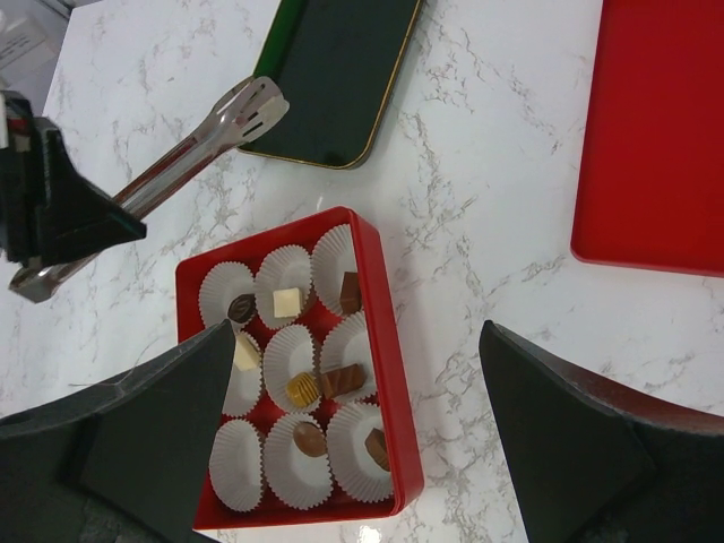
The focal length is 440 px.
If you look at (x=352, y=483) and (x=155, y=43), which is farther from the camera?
(x=155, y=43)

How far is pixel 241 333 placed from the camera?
44.1 centimetres

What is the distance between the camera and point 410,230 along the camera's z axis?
0.42 meters

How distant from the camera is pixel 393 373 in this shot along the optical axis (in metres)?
0.36

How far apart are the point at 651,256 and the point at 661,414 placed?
1.023 feet

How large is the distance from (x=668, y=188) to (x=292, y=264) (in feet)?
1.08

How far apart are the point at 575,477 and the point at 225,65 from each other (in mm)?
617

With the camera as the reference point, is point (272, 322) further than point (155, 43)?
No

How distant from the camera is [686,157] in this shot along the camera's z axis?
336 mm

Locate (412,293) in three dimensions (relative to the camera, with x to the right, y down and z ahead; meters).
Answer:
(0.048, 0.019, 0.406)

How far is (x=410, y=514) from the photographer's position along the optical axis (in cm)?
36.7

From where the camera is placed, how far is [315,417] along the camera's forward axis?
1.303ft

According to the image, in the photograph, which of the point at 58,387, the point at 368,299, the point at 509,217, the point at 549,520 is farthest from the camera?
the point at 58,387

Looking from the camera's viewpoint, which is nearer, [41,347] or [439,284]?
[439,284]

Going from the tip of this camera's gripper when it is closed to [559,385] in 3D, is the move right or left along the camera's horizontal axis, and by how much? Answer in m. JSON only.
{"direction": "right", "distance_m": 0.044}

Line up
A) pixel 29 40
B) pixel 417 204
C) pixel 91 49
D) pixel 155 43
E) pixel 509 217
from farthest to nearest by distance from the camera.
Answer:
pixel 91 49 → pixel 155 43 → pixel 417 204 → pixel 509 217 → pixel 29 40

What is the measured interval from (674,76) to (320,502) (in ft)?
1.49

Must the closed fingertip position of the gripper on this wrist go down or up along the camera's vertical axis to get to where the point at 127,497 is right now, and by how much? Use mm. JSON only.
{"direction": "down", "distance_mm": 22}

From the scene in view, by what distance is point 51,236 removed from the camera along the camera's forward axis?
29.4cm

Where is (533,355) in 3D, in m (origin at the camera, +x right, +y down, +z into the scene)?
(0.043, 0.021, 0.110)

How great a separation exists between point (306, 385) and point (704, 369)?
30.7 cm

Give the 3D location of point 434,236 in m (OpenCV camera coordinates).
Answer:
(0.069, -0.033, 0.408)

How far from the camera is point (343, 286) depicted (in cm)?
41.2

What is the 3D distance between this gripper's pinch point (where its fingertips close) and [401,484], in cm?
22.0

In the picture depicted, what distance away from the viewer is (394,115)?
453mm

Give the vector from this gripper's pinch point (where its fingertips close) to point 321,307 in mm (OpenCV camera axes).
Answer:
(-34, 12, 275)

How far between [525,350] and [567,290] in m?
0.27
